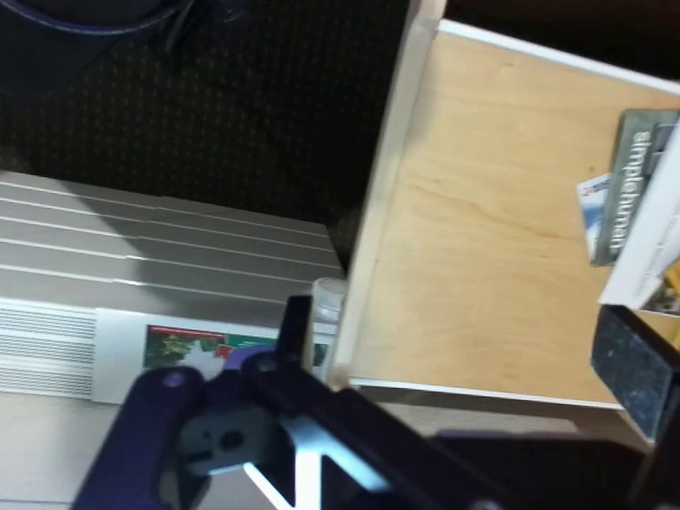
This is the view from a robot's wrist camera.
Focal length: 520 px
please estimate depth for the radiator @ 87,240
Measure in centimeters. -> The camera is 74.6 cm from the radiator @ 87,240.
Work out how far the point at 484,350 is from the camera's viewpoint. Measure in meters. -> Close to 0.539 m.
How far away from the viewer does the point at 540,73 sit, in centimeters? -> I'd estimate 43.7 cm.
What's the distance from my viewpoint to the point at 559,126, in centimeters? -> Depth: 45.8 cm.
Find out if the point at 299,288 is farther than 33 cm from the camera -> Yes.
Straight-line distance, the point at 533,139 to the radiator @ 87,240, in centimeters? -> 60.5 cm or so.
